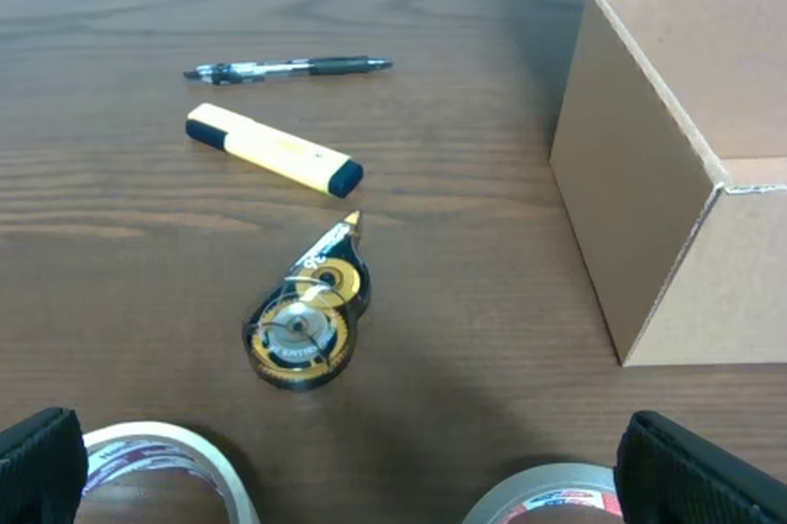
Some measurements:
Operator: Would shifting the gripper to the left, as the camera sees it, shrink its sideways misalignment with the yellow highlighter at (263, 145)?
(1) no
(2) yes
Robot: 2
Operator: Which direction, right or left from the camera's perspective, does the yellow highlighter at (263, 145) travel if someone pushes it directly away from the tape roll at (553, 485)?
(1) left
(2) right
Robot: 1
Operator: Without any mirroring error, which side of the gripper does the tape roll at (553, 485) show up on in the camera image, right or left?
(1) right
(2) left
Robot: 1
